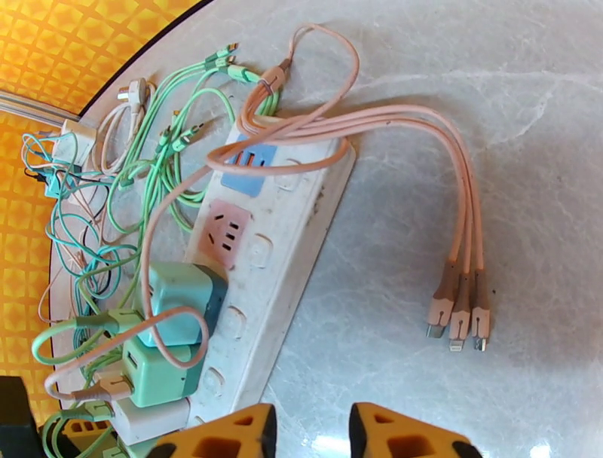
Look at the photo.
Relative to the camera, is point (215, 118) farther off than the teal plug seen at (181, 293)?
Yes.
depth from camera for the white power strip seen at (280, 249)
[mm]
156 millimeters, roughly.
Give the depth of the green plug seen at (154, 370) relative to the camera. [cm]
It's roughly 14.4 centimeters from the lens.
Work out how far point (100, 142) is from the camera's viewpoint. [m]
It's roughly 0.350 meters from the lens.
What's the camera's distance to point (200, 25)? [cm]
It's roughly 29.5 centimeters from the lens.
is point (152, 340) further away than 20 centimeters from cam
No.
